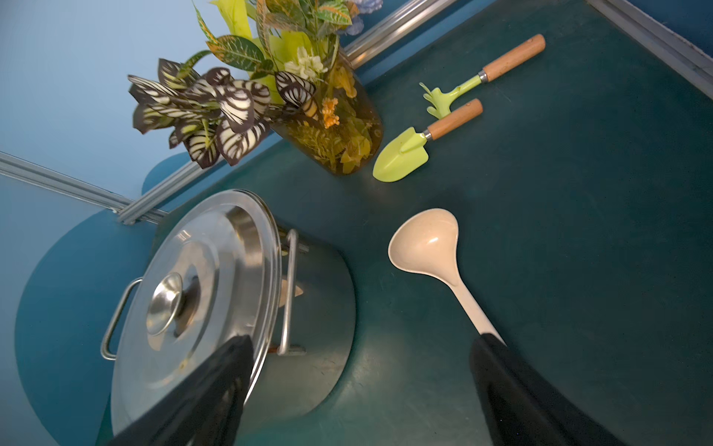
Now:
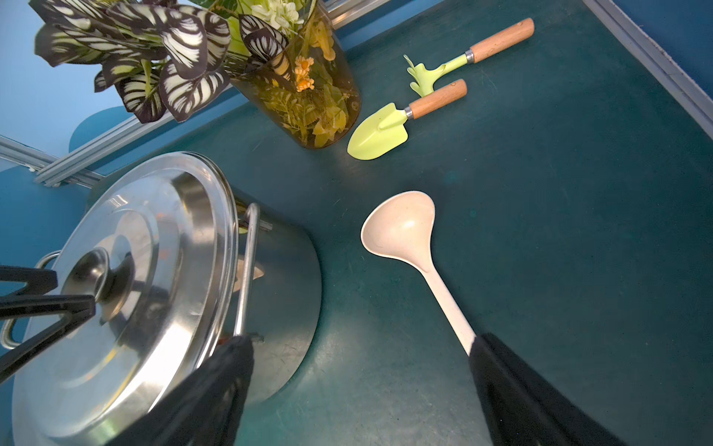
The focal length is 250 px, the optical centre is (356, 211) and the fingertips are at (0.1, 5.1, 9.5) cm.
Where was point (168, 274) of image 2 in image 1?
[227, 293]
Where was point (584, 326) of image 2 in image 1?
[624, 336]
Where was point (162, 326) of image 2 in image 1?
[224, 337]
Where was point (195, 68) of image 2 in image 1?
[244, 124]
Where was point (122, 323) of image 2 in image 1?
[192, 335]
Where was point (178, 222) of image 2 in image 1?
[233, 248]
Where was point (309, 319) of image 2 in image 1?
[345, 333]
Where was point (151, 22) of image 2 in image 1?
[213, 95]
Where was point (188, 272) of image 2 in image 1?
[242, 290]
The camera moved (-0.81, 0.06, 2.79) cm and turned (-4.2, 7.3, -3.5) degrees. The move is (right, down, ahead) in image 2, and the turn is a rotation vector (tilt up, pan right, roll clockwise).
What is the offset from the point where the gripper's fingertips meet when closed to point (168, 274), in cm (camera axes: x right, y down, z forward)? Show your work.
Match in image 1: (227, 293)
Lens distortion: small
Corrected for the turn = (227, 293) rotated by (4.2, -7.3, 3.5) degrees = (182, 269)
Shift in x = 182 − 168 = 14 px
Pixels from centre = 182 − 356 = -174 px
Depth = (focal length × move right − pixels from centre × move ahead) / shift = (250 × (-0.81) − (-174) × 2.79) / 14 = (-202.5 − (-485.46)) / 14 = 282.96 / 14 = 20.2 cm
Right of the camera ≈ -15.2 cm
Down from the camera ≈ 4.8 cm
Offset = (right, down, depth) − fingertips = (-15.2, 4.8, 20.2) − (0.1, 5.1, 9.5) = (-15.3, -0.3, 10.7) cm
If I closed now, would that point be between the fingertips? no
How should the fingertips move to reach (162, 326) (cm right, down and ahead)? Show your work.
Match in image 1: (224, 337)
Lens distortion: small
Corrected for the turn = (224, 337) rotated by (4.2, -7.3, 3.5) degrees = (178, 314)
Shift in x = 178 − 162 = 16 px
Pixels from centre = 178 − 356 = -178 px
Depth = (focal length × move right − pixels from centre × move ahead) / shift = (250 × (-0.81) − (-178) × 2.79) / 16 = (-202.5 − (-496.62)) / 16 = 294.12 / 16 = 18.4 cm
Right of the camera ≈ -14.3 cm
Down from the camera ≈ 8.0 cm
Offset = (right, down, depth) − fingertips = (-14.3, 8.0, 18.4) − (0.1, 5.1, 9.5) = (-14.4, 2.9, 8.9) cm
If I closed now, would that point be between the fingertips? no
